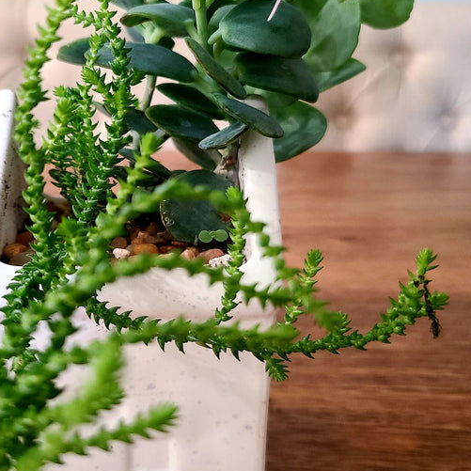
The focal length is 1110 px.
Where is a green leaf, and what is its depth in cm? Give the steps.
Location: (137, 56)
Endpoints: (58, 49), (195, 68)
Apparent size = sqrt((195 - 58)**2 + (68 - 49)**2) = 138 px
True size ~ 4.1 cm
Distance = focal length * true size / apparent size = 1110 * 4.1 / 138 = 33.0 cm
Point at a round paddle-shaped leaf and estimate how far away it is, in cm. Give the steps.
Location: (266, 31)
Endpoints: (220, 22), (310, 36)
Apparent size = sqrt((310 - 220)**2 + (36 - 22)**2) = 91 px
True size ~ 2.6 cm
Distance = focal length * true size / apparent size = 1110 * 2.6 / 91 = 31.7 cm
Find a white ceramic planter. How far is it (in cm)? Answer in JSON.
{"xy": [203, 387], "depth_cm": 32.2}
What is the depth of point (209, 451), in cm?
33.2
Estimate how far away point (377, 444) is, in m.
0.41
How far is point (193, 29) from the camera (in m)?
0.33
